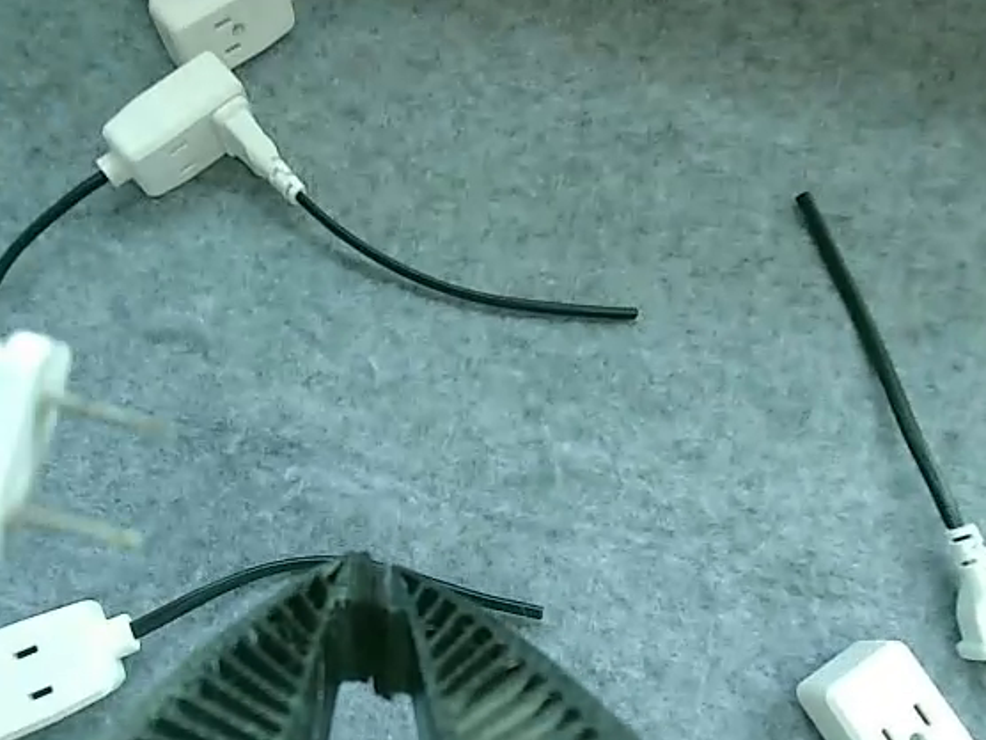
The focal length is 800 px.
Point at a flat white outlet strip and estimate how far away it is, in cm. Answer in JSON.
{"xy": [16, 682], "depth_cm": 22.1}
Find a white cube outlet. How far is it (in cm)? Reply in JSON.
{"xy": [898, 712], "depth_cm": 22.1}
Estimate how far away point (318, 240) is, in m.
0.288
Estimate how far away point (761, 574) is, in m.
0.254
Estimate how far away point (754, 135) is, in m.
0.306
